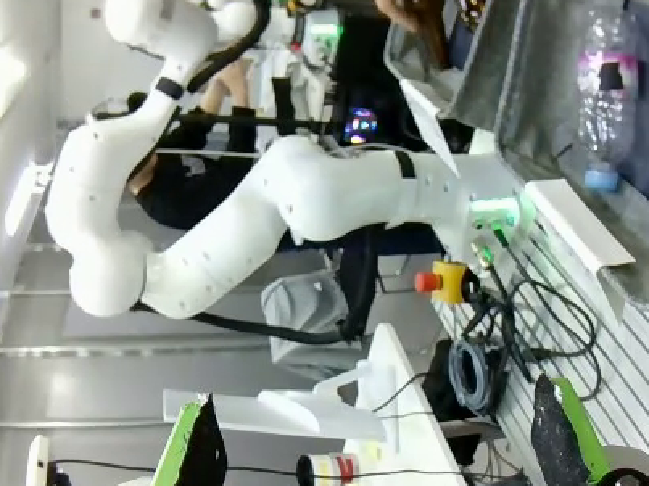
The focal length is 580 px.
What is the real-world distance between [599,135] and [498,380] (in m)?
0.574

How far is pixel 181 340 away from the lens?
3.867 meters

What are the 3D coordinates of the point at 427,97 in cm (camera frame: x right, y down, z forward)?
(12.6, -18.1, 70.1)

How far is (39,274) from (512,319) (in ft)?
12.890

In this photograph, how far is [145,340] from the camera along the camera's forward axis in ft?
12.404

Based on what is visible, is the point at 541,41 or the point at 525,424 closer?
the point at 541,41

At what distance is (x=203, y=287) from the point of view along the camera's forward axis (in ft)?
2.814

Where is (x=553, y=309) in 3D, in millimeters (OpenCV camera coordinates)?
(343, 99, 828)

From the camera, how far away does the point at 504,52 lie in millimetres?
562

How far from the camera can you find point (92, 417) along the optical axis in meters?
3.222

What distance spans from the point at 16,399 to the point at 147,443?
2.839ft

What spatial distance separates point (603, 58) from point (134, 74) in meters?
5.214

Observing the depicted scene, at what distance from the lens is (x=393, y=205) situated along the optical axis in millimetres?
894

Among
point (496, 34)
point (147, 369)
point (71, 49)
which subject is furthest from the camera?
point (71, 49)

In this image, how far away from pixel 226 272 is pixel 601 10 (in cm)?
62.0

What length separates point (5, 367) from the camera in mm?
3285

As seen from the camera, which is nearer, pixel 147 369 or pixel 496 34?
pixel 496 34

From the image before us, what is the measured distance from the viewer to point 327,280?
3.236 meters

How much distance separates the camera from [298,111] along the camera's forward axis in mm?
2145

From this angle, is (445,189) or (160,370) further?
(160,370)

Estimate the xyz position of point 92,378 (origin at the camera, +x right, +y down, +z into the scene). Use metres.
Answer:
(-1.472, 0.842, 3.427)

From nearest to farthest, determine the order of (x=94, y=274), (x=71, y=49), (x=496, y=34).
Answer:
(x=496, y=34)
(x=94, y=274)
(x=71, y=49)

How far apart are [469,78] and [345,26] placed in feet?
4.334
